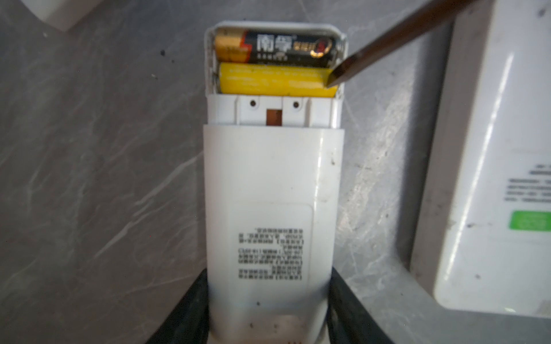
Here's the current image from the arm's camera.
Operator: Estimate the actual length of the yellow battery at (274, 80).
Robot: 1.5 inches
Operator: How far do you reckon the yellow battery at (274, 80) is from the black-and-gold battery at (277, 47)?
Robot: 0.4 inches
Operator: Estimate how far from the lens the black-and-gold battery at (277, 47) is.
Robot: 2.7 inches
